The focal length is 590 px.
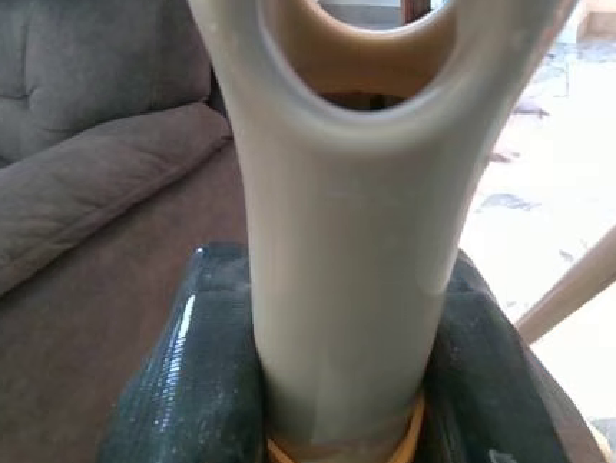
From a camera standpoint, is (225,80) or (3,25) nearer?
(225,80)

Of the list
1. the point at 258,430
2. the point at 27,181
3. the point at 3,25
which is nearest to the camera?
the point at 258,430

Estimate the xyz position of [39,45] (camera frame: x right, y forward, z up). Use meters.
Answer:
(-0.427, 0.909, 0.296)

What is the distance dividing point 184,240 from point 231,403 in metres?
0.82

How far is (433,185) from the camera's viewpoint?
2.73 inches

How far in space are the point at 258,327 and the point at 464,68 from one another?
36 mm

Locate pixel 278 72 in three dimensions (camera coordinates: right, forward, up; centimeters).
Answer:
(-0.3, 6.6, 1.8)

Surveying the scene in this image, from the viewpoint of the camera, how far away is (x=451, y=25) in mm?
73

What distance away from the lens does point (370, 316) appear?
61 mm

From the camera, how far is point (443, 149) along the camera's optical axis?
2.63 inches

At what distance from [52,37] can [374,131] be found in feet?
3.15

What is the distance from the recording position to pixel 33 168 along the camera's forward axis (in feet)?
2.49

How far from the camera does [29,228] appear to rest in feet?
2.23

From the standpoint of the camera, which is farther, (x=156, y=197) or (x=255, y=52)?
(x=156, y=197)

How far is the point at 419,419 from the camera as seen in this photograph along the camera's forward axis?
7.0 cm

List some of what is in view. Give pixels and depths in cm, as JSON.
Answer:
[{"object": "ringed handle", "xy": [371, 175], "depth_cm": 6.7}]

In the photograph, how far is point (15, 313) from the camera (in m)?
0.67
